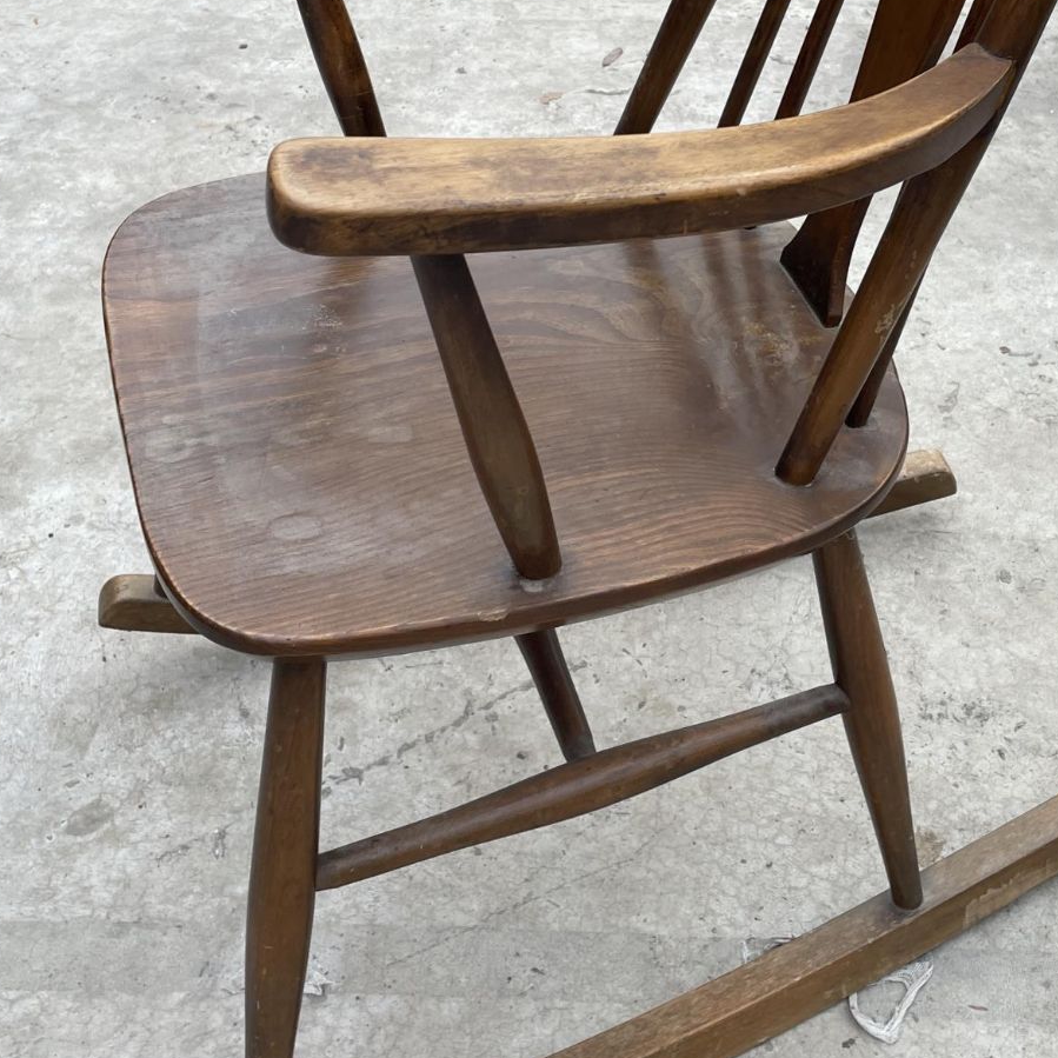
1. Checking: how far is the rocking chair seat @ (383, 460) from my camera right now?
1.33 m
